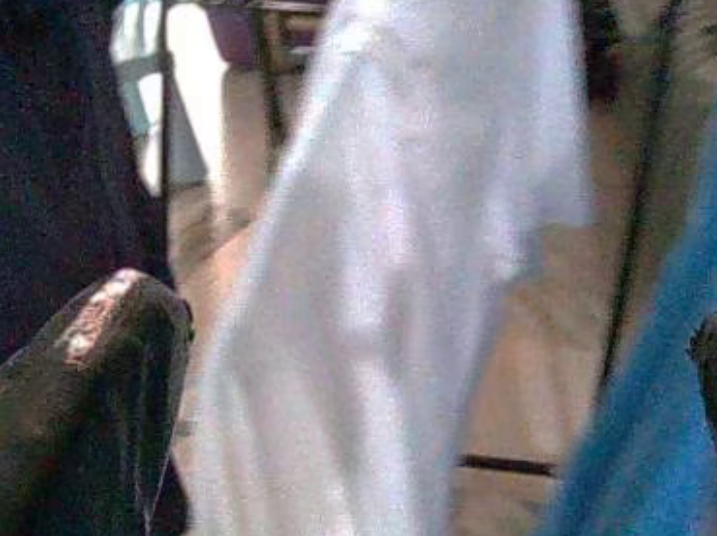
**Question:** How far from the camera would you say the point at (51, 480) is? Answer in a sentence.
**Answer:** I'd say 0.062 m.

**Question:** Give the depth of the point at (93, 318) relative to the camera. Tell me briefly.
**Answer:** 0.080 m from the camera.

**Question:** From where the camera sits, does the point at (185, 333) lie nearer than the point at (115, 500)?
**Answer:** no

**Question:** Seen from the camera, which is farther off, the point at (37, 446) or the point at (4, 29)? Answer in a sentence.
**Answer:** The point at (4, 29) is the farther one.

